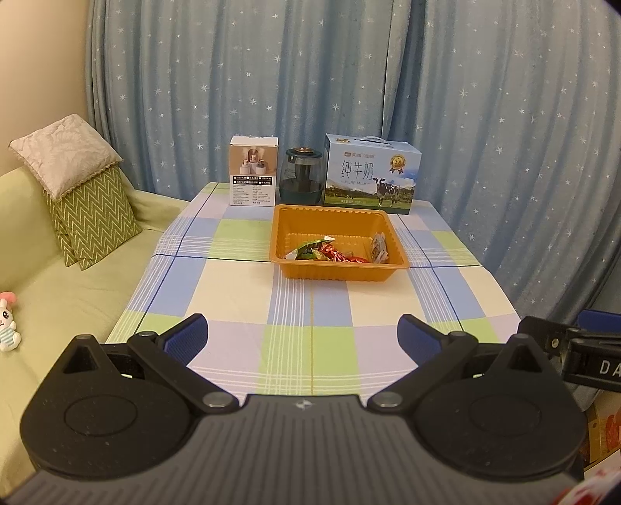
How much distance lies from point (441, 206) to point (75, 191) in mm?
1487

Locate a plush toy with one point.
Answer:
(7, 322)

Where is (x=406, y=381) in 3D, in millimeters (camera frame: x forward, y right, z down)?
(66, 27, 35)

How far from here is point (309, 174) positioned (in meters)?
0.817

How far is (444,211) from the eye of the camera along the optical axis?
3.331 feet

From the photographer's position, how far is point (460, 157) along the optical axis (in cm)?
90.1

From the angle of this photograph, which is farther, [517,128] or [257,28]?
[257,28]

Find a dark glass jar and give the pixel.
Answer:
[303,176]

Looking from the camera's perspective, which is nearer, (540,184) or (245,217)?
(245,217)

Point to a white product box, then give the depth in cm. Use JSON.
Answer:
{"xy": [254, 176], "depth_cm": 79.2}

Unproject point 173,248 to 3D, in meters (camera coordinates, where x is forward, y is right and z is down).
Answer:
(0.628, -0.301, 0.006)

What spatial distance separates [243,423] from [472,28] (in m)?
1.148

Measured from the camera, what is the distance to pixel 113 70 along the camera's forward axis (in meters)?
1.035

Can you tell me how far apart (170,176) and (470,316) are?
54.55 inches

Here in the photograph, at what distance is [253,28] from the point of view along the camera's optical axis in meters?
0.856

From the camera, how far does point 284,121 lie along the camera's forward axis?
3.401ft

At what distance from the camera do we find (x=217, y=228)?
2.347ft

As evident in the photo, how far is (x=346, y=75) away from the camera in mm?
920

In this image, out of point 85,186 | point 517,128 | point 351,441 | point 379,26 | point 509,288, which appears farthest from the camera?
point 509,288

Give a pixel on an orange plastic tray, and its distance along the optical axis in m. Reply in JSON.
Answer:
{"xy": [333, 215], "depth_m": 0.693}

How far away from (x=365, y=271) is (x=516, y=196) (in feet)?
2.805

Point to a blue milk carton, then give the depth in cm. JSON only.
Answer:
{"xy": [370, 175], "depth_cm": 80.1}
